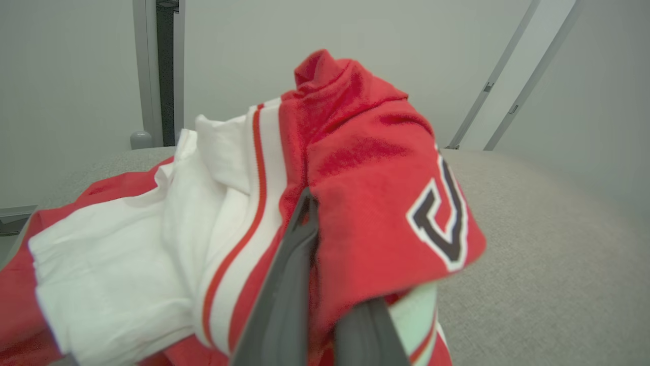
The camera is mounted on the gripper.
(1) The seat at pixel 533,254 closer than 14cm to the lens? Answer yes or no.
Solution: No.
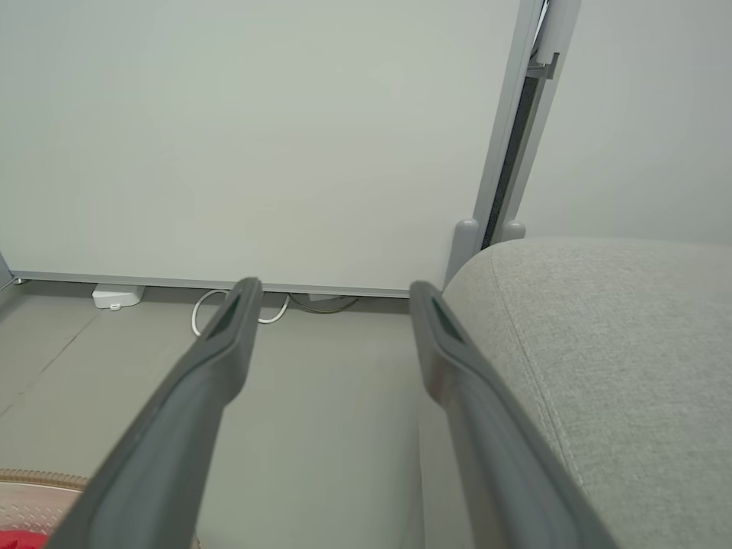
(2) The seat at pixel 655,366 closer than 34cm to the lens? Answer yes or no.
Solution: Yes.
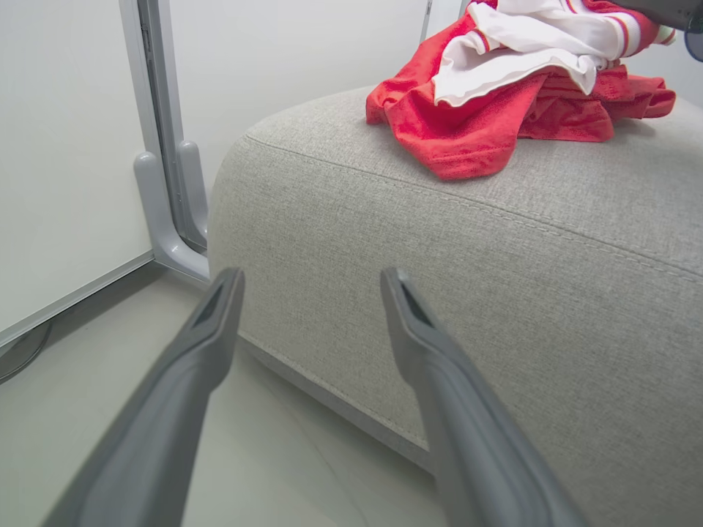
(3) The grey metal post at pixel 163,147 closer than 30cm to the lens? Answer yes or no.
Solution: No.
